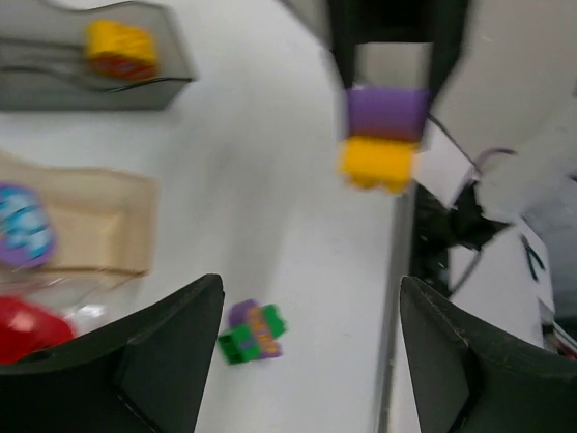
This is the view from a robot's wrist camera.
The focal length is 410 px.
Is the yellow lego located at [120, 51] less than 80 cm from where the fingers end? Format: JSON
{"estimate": true}

